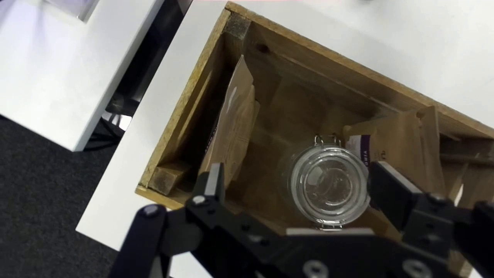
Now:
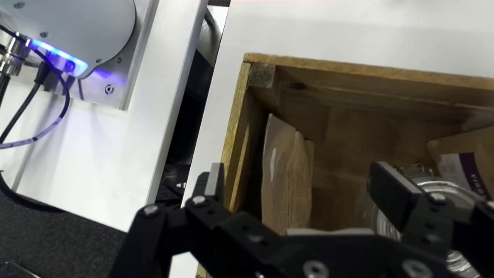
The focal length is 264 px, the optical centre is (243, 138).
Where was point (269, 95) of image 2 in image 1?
[238, 48]
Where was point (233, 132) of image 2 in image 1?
[200, 68]
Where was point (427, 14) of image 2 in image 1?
[373, 26]
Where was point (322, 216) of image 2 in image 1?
[250, 165]
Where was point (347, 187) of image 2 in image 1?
[276, 147]
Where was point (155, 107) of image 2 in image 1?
[118, 28]
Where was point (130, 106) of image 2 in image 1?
[91, 19]
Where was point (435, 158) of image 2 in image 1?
[346, 138]
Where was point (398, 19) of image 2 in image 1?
[353, 21]
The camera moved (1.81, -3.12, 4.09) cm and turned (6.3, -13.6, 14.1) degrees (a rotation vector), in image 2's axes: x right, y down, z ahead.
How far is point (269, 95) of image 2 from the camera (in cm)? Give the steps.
Same point in image 1: (238, 48)
Lens distortion: small
With the camera's turn undone = (238, 48) rotated by (-6.3, 13.6, -14.1) degrees = (282, 74)
Disparity in y = 74 - 95 = -21 px
Pixels from centre = 74 - 138 = -64 px
Depth = (focal length * move down - pixels from centre * move ahead) / disparity = (264 * (-3.12) - (-64) * 4.09) / (-21) = (-823.68 - (-261.76)) / (-21) = -561.92 / (-21) = 26.8 cm
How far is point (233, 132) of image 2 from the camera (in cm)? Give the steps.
Same point in image 1: (200, 68)
Lens distortion: small
With the camera's turn undone = (200, 68) rotated by (-6.3, 13.6, -14.1) degrees = (251, 104)
Disparity in y = 104 - 132 = -28 px
Pixels from centre = 104 - 138 = -34 px
Depth = (focal length * move down - pixels from centre * move ahead) / disparity = (264 * (-3.12) - (-34) * 4.09) / (-28) = (-823.68 - (-139.06)) / (-28) = -684.62 / (-28) = 24.5 cm
